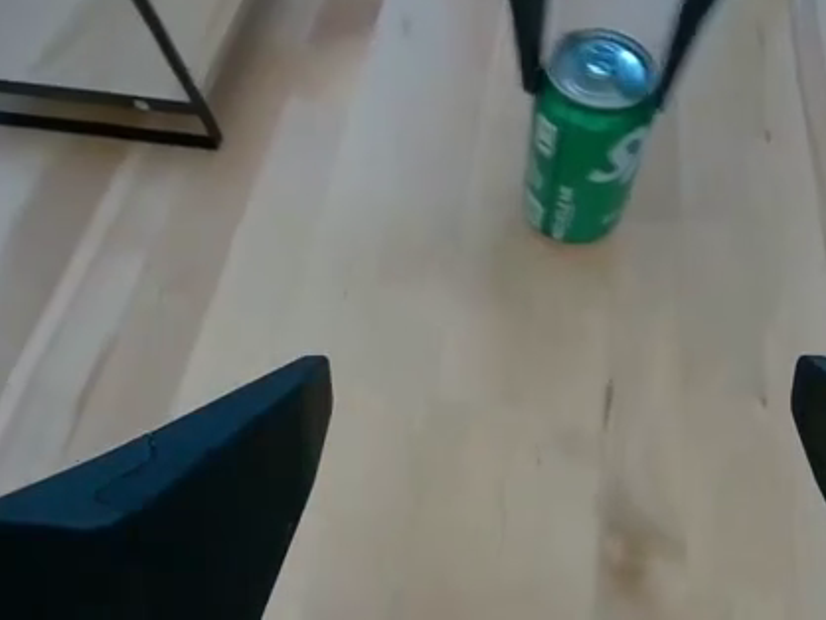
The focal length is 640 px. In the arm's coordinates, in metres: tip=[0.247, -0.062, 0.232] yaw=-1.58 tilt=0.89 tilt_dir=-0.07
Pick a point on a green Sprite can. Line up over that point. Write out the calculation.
Green Sprite can: at (593, 107)
Where the gripper would land: (485, 559)
Gap right in the image ≈ 0.045 m
Gap up in the image ≈ 0.189 m
Image right, in the arm's axes = (cos(yaw), sin(yaw)) = (cos(-1.58), sin(-1.58)) = (-0.009, -1.000)
Image up, in the arm's axes = (-sin(yaw), cos(yaw)) = (1.000, -0.009)
Move = gap right × image right + gap up × image up = 0.045 × (-0.009, -1.000) + 0.189 × (1.000, -0.009) = (0.189, -0.047) m
Goal = tip + move = (0.247, -0.062) + (0.189, -0.047) = (0.436, -0.109) m
Distance to move = √(0.189² + (-0.047)²) = 0.195 m
Lined up to begin with (within 0.02 m)? 0.195 ≥ 0.02, so no
